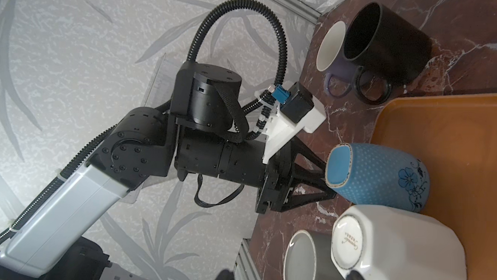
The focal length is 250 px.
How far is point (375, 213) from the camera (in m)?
0.23
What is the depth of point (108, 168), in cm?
27.5
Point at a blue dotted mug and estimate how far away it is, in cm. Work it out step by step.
Position in the image: (373, 173)
Edge pixels: (326, 169), (429, 182)
Apparent size = sqrt((429 - 326)**2 + (182 - 169)**2) = 104 px
True size ~ 12.2 cm
Distance = focal length * true size / apparent size = 250 * 12.2 / 104 = 29.3 cm
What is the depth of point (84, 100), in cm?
65.6
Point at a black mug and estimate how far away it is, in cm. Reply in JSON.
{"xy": [385, 45], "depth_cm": 33.8}
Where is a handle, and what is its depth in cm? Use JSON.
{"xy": [385, 94], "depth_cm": 39.6}
